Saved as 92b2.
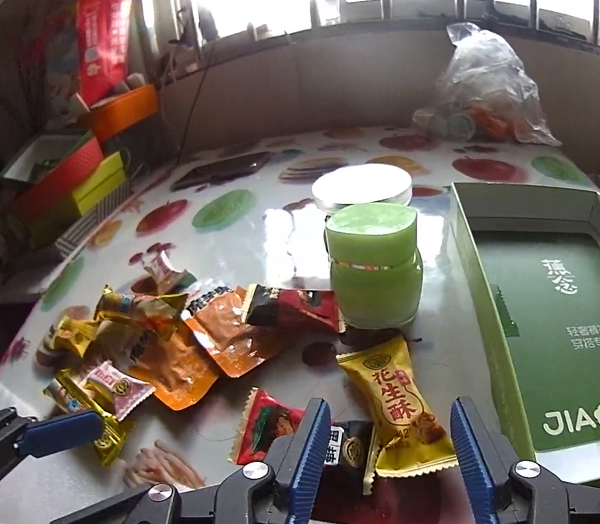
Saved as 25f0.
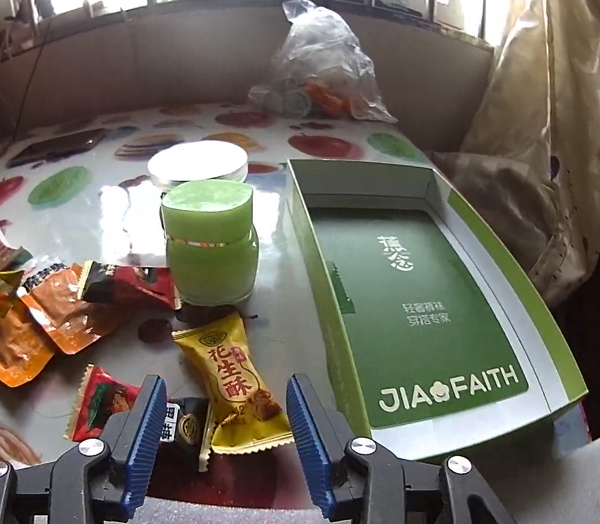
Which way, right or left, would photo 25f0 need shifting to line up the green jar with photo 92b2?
right
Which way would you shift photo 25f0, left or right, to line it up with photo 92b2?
right
